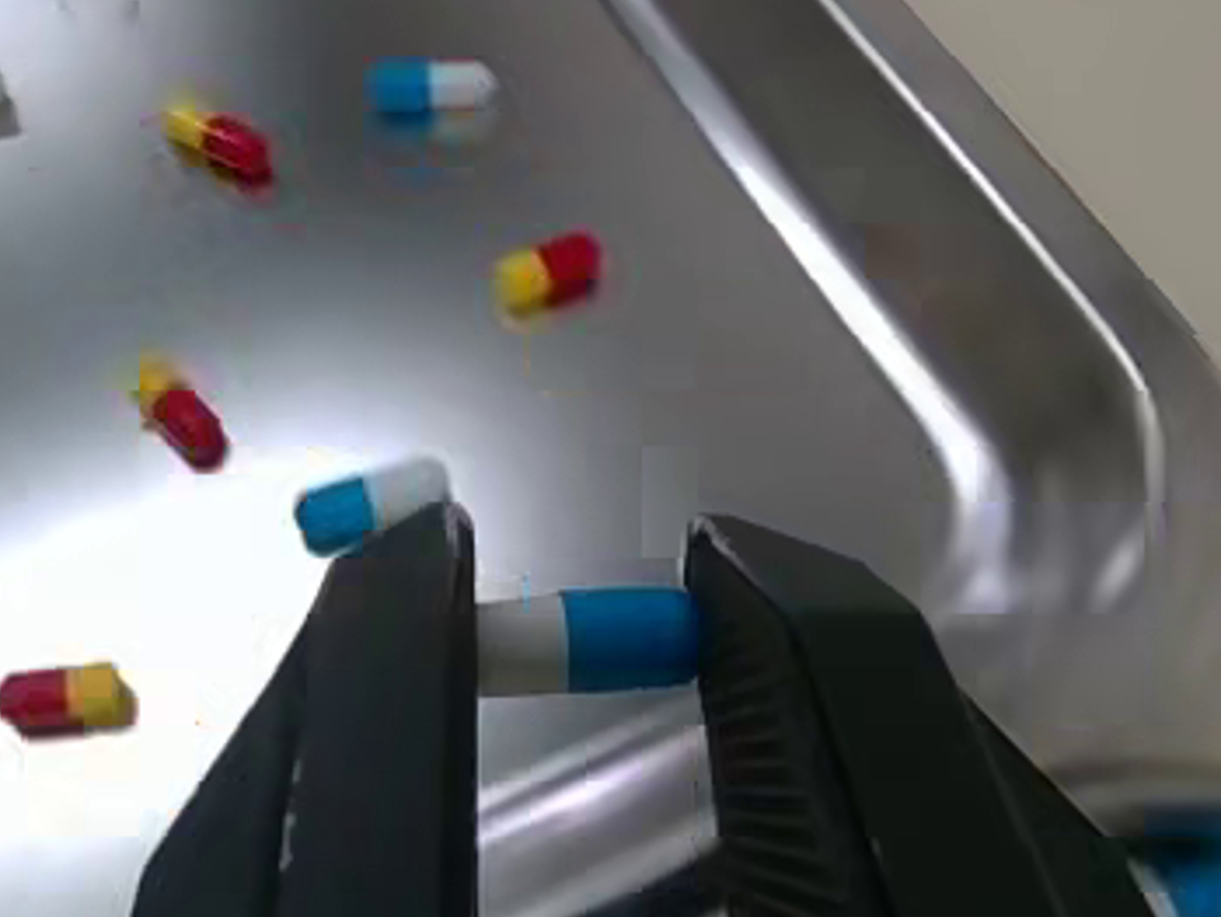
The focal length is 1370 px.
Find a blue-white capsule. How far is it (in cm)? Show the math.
Pixel: (354, 507)
Edge pixels: (300, 529), (448, 480)
Span in the image = sqrt((448 - 300)^2 + (529 - 480)^2) = 156 px
Physical span ≈ 2.4 cm
Depth = focal length * physical span / span in the image = 1370 * 2.4 / 156 = 21.1 cm
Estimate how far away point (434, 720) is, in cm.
7.2
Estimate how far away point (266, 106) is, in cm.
24.9
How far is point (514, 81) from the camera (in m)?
0.251
